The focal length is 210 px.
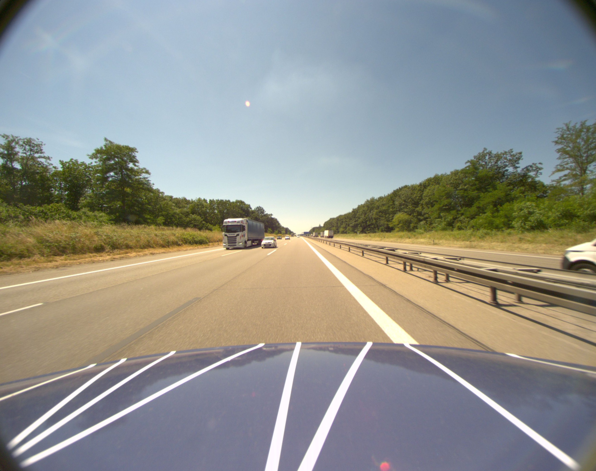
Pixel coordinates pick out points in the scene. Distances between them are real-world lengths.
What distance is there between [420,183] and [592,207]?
51.0m

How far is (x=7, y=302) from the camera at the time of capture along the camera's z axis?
590cm

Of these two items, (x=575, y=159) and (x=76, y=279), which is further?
(x=575, y=159)

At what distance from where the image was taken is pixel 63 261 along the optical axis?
13.5 meters

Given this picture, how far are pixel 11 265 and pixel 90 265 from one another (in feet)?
10.1

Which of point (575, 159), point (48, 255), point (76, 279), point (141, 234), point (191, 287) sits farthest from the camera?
point (575, 159)

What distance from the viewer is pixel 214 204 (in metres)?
71.5

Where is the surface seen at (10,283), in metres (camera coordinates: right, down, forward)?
(-12.10, 1.92, 8.77)

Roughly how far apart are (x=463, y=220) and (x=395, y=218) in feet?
88.9

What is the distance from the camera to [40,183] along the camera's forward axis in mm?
40373

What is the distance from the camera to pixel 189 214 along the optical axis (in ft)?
239

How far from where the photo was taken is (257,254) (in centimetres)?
1852

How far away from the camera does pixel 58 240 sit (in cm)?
1437

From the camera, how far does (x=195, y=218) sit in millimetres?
64991

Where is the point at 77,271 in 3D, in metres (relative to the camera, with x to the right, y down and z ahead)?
(-12.21, 1.87, 11.53)

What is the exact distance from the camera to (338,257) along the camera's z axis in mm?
14277

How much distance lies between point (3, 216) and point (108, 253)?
14.8m

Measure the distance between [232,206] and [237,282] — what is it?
7201 cm

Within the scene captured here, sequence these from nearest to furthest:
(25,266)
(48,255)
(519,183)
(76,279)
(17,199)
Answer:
(76,279) → (25,266) → (48,255) → (17,199) → (519,183)

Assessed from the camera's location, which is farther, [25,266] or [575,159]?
[575,159]

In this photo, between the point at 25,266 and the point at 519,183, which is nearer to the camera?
the point at 25,266

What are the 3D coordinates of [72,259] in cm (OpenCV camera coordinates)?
(-1534, 144, 1414)

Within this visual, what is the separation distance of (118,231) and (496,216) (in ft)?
192
